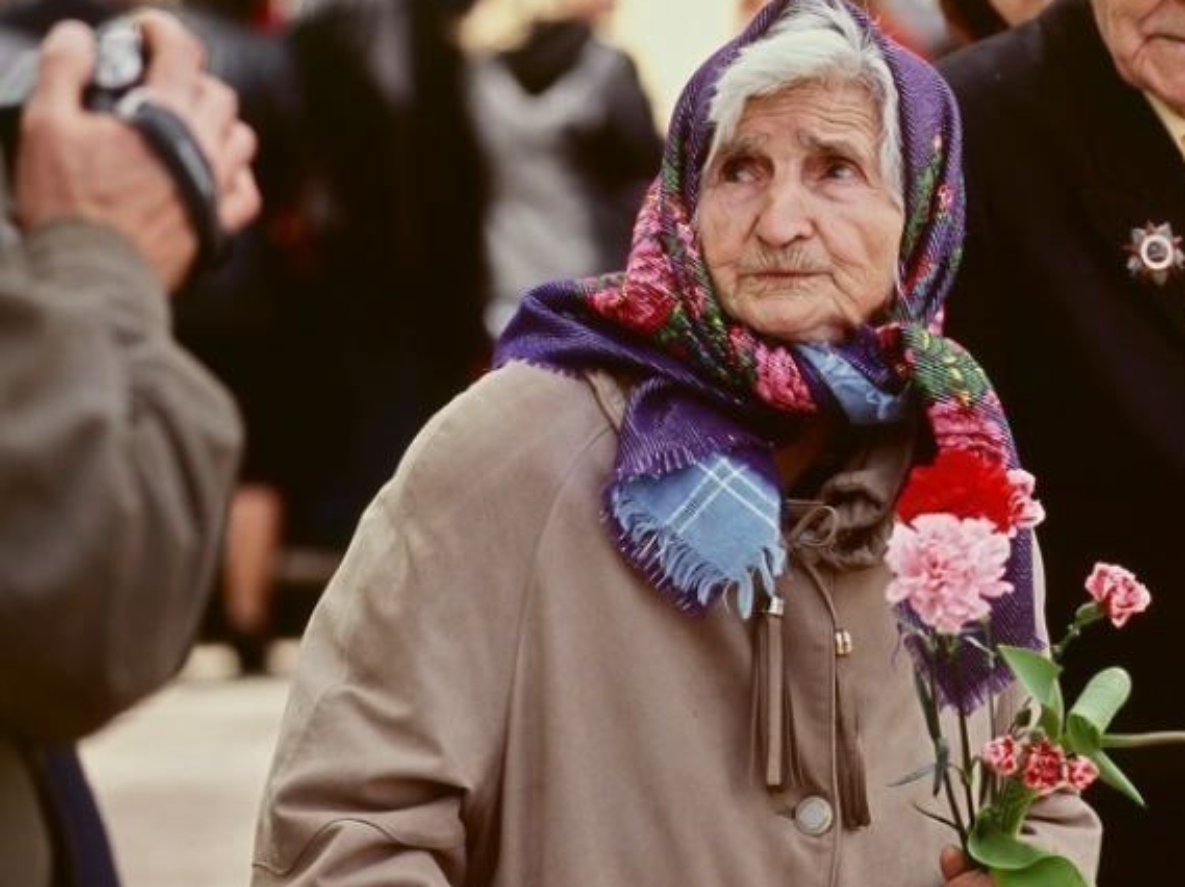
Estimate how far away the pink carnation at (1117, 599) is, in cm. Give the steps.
Edges: (1095, 564), (1138, 614)
Real size ≈ 6.1 cm
Size in pixels = √((1138 − 1095)² + (614 − 564)²) = 66 px
Focal length ≈ 5680 px
Depth = focal length × real size / size in pixels = 5680 × 6.1 / 66 = 525.0 cm
